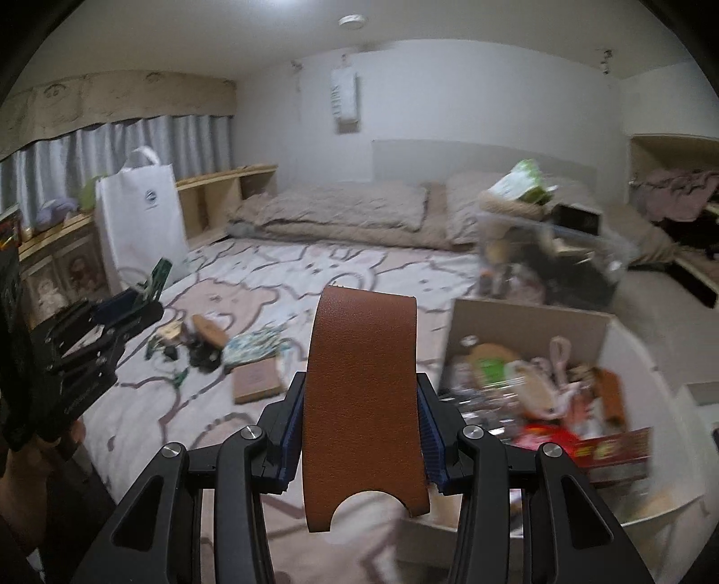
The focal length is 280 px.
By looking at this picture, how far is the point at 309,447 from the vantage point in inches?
3.46

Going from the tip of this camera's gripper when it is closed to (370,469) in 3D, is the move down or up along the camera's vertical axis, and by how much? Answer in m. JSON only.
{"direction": "down", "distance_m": 0.019}

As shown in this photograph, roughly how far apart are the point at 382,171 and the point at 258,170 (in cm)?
64.0

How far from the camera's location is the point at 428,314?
21.50 inches

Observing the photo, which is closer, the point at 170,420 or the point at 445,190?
the point at 170,420

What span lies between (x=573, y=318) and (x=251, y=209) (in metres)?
1.215

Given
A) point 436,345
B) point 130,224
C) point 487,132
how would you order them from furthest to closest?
point 487,132 → point 130,224 → point 436,345

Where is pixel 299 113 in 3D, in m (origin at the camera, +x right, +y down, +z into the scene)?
(-0.339, -1.051, 1.191)

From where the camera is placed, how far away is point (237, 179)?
3.688ft

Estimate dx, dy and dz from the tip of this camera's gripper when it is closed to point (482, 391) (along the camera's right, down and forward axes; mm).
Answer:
(121, 47, 126)

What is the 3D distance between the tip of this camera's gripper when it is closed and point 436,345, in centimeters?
35.2

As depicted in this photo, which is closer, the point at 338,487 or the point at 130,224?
the point at 338,487

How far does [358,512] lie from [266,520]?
9.1 cm

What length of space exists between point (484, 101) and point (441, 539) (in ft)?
4.780

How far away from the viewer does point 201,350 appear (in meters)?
0.407

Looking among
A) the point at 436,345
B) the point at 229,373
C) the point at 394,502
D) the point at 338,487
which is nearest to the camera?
the point at 338,487

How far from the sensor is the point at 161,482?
0.162 ft

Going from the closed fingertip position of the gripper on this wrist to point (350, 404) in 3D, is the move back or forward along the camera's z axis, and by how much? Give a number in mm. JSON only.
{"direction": "back", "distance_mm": 31}

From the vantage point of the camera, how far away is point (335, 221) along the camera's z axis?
992 millimetres

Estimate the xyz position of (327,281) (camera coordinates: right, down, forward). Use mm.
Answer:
(-89, -71, 702)

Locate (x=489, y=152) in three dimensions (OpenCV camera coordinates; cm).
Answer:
(58.8, -72.7, 104.0)

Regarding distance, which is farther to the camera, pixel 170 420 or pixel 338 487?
pixel 170 420

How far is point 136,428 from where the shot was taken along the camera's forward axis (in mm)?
275

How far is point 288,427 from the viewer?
81mm

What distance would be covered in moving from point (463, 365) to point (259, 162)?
1.592 m

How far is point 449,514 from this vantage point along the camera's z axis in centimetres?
16.2

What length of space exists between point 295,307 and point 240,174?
0.931m
